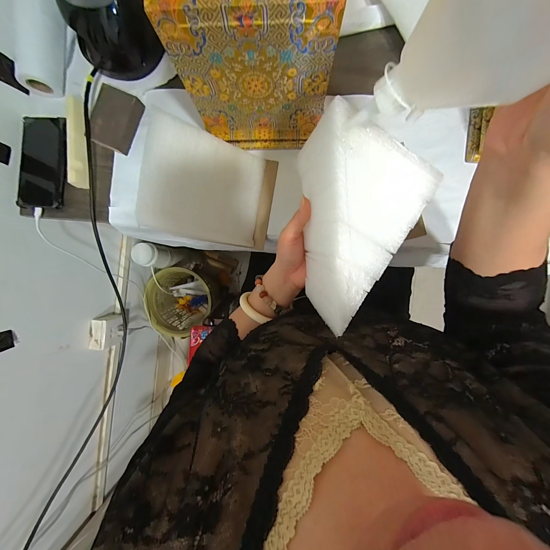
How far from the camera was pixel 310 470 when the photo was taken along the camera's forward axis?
0.540 feet

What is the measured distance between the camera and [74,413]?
655mm

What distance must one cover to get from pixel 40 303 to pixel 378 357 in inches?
27.27

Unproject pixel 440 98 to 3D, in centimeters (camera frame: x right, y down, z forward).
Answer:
(10.1, -10.8, 14.6)

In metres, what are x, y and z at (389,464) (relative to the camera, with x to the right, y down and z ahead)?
(0.080, 0.133, 0.167)

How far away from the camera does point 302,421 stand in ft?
0.656

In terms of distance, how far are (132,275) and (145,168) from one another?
1.964 ft

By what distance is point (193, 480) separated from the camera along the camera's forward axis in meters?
0.172

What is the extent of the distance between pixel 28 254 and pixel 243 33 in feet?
1.911

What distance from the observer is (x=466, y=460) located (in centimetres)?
17.0

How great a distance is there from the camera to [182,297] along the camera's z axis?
1101 mm

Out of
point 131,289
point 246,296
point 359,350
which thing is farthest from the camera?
point 131,289

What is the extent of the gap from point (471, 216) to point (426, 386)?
16.4 cm

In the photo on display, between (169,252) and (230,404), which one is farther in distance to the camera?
(169,252)

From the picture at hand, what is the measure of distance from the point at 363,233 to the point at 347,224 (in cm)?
1.6

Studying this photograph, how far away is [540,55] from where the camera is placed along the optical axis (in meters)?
0.113

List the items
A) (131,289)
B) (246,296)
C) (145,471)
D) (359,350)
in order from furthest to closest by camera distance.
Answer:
(131,289) > (246,296) > (359,350) > (145,471)

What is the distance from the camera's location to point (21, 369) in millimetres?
508

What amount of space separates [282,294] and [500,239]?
0.798ft

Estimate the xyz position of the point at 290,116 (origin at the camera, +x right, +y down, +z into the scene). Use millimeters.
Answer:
(24, -239, 360)

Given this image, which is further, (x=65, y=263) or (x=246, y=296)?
(x=65, y=263)

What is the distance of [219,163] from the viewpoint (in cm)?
38.2

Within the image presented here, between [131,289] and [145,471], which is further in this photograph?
[131,289]
